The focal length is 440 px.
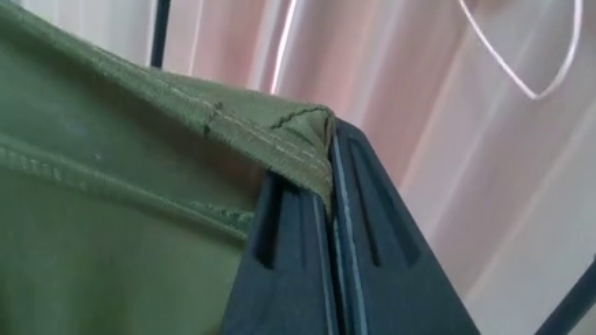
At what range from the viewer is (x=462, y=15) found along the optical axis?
0.56 m

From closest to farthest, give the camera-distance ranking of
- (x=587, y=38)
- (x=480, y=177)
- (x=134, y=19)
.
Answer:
(x=587, y=38)
(x=480, y=177)
(x=134, y=19)

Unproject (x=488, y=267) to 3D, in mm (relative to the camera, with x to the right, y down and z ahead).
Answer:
(289, 151, 683)

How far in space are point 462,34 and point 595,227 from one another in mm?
304

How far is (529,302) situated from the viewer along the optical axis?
2.206 ft

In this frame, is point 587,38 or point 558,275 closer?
point 587,38

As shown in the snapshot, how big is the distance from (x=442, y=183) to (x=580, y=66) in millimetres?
237

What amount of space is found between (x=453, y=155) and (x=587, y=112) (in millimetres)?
172

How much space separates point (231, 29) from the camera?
0.75 metres

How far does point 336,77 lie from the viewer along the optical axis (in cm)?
68.6

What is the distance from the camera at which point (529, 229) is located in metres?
0.63

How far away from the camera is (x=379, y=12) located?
60.8 cm

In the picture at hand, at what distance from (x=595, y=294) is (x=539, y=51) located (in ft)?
0.94

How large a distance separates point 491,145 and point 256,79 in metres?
0.39

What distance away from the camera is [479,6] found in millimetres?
549

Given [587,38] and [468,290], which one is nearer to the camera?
[587,38]

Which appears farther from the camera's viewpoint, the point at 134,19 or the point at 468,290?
the point at 134,19

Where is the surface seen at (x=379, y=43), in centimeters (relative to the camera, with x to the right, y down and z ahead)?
(11.5, -17.5, 62.3)

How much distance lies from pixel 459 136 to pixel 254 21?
0.37 m

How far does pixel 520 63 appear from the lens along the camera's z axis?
551 mm

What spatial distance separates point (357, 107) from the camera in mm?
681

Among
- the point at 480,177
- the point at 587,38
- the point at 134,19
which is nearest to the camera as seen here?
the point at 587,38

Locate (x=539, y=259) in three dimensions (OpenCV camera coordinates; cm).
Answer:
(34.3, 13.0, 64.0)
